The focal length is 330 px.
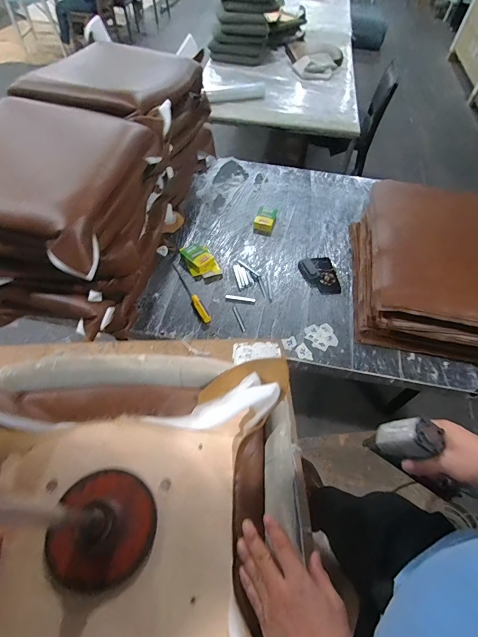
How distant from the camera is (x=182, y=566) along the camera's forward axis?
17.81 inches

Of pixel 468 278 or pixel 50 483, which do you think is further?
pixel 468 278

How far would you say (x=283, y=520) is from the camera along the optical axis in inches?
18.40

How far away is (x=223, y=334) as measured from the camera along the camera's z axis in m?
1.072

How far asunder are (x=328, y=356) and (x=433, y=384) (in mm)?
316

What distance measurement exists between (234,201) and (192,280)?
496 millimetres

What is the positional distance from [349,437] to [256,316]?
0.668 m

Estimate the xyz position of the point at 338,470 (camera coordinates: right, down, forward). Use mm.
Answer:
(393, 601, 1299)

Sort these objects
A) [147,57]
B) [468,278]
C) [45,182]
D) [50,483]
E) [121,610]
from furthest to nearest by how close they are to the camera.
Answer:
[45,182], [147,57], [468,278], [50,483], [121,610]

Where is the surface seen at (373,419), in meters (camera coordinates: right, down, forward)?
(0.672, 0.504, 1.649)

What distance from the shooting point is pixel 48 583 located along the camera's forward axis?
0.429 metres

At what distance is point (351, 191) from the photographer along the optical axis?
60.64 inches

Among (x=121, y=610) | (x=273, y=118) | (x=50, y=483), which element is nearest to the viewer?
(x=121, y=610)

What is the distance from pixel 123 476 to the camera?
496 mm

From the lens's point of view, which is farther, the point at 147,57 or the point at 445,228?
the point at 147,57

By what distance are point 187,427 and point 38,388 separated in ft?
0.897

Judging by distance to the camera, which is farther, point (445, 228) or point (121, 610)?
point (445, 228)

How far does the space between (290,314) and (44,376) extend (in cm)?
76.2

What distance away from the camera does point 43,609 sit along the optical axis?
1.356 feet

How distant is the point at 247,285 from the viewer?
1.180 metres

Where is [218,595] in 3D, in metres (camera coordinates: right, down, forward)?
(-0.027, 0.363, 0.432)

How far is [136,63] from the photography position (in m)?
1.208

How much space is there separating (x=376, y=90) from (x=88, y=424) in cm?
275.4
